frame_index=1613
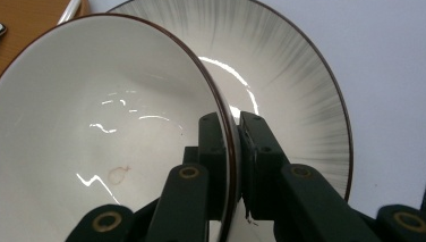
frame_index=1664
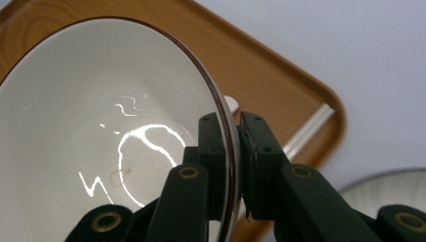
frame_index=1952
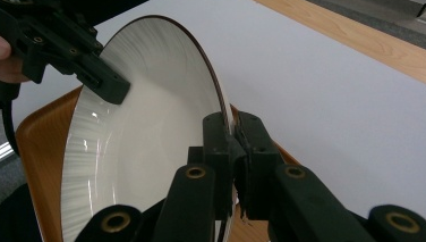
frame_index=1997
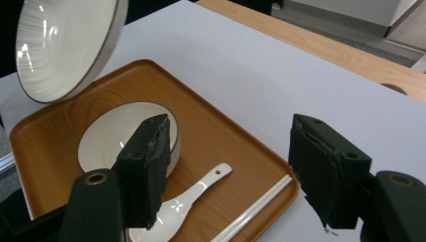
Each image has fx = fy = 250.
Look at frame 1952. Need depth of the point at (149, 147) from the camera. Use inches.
approx. 7.3 inches
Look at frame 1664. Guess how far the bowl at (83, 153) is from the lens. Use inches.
approx. 6.4 inches
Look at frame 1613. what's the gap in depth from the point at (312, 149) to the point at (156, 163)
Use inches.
approx. 1.2 inches
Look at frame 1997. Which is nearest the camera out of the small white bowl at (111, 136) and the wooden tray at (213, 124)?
the small white bowl
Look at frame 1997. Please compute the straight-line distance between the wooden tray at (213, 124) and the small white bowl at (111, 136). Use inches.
approx. 5.5 inches
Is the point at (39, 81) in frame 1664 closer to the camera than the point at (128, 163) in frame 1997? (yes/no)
no
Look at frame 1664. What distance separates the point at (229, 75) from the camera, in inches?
approx. 8.4 inches
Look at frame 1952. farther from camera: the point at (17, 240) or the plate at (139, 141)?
the point at (17, 240)
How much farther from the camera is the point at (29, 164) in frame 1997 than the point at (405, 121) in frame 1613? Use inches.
8.2 inches
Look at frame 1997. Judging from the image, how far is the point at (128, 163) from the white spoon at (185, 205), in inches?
approx. 8.6 inches
